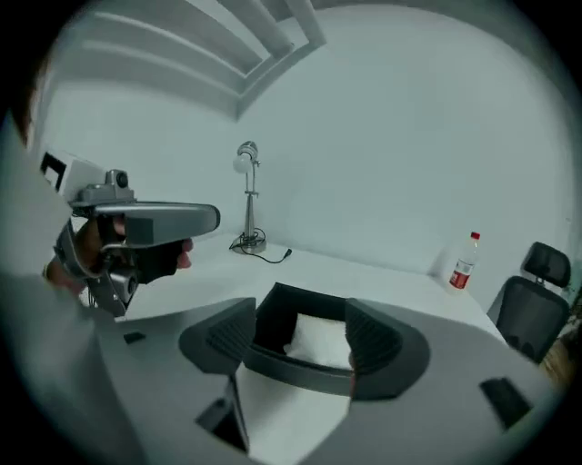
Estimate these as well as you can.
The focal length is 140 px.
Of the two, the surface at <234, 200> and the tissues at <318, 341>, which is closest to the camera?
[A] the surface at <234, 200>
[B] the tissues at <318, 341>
B
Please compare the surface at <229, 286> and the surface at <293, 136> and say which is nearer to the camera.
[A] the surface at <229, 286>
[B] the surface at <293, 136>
A
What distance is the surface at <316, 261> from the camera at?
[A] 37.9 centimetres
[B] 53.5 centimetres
B
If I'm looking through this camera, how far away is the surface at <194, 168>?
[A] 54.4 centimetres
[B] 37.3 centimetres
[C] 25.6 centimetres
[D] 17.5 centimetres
A
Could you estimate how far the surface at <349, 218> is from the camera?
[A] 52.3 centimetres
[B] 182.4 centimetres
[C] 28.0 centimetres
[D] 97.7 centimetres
A
